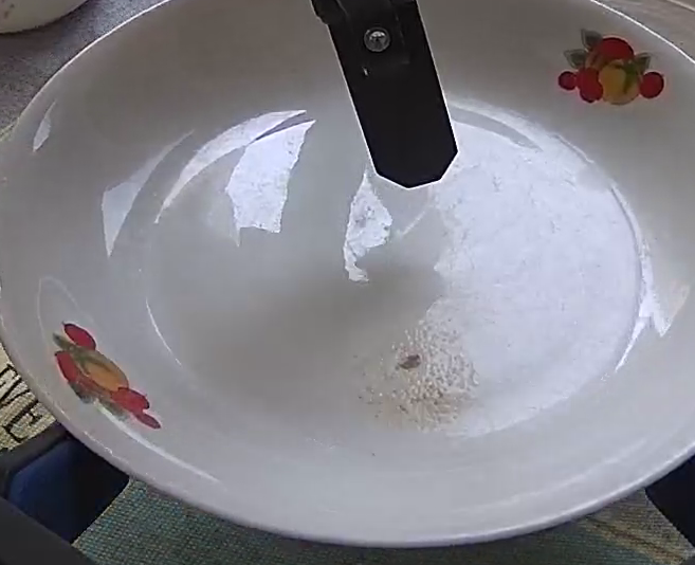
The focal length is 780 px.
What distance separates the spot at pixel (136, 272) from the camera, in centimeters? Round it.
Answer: About 16 cm.
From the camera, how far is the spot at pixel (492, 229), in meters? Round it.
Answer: About 0.18 m.
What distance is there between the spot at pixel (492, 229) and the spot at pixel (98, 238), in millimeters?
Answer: About 87 mm.
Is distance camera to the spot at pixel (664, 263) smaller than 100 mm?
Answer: No.
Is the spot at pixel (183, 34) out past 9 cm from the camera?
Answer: Yes.
